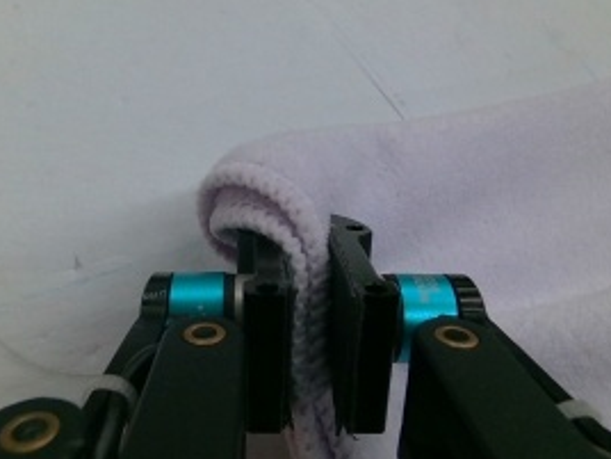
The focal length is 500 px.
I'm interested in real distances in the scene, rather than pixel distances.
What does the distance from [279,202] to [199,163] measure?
55 millimetres

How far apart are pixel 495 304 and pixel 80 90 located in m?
0.132

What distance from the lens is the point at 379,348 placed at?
7.7 centimetres

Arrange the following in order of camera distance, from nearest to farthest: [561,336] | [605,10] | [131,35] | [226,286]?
1. [226,286]
2. [561,336]
3. [131,35]
4. [605,10]

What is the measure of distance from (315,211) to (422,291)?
0.026 m

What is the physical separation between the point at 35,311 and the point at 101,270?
1.7 cm

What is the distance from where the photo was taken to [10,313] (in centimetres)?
9.8

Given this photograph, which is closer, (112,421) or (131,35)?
(112,421)

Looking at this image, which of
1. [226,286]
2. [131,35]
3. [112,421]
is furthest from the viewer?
[131,35]

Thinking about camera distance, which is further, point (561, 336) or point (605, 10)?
point (605, 10)

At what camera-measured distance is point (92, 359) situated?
9.9 cm

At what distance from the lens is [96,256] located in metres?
0.112

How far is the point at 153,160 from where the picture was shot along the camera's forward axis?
0.133 metres

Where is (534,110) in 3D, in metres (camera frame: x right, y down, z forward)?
(0.084, -0.044, 0.194)

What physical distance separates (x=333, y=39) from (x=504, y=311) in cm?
12.0

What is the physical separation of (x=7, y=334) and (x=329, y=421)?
67 millimetres

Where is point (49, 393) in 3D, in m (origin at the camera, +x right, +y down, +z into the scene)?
(-0.051, 0.033, 0.092)

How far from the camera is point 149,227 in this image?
122 millimetres

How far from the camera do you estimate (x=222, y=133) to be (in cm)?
14.9

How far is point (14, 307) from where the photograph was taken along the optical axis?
99 millimetres

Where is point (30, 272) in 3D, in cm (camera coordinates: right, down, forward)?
(-6.1, 1.0, 10.4)

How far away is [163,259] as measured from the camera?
0.386ft

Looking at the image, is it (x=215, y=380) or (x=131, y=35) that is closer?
(x=215, y=380)
